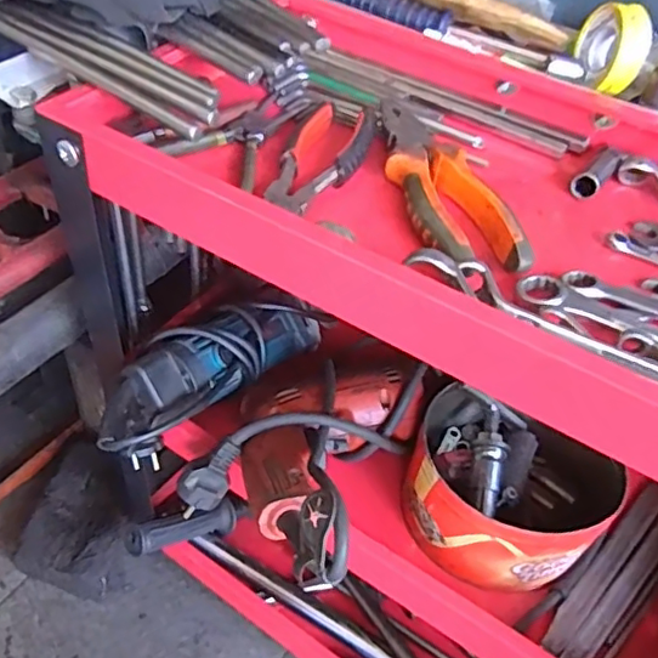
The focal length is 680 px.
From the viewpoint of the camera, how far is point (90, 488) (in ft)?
2.597

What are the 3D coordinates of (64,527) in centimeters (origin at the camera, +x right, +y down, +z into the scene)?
(-30.9, 23.8, 74.3)

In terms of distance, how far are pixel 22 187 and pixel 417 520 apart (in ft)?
1.402

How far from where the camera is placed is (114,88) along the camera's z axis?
0.429 metres

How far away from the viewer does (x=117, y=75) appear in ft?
1.415

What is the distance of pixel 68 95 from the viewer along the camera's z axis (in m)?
0.417

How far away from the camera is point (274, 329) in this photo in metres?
0.577

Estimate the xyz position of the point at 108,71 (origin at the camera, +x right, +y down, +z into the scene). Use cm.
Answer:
(-13.8, -15.1, 43.6)

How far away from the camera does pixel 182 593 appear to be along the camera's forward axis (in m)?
0.746

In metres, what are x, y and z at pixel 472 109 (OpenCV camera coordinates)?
(0.099, -0.148, 0.524)

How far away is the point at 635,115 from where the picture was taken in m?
0.485

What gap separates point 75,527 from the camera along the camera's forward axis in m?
0.740

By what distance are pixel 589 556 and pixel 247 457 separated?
284mm

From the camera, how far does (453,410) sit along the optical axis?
1.887ft
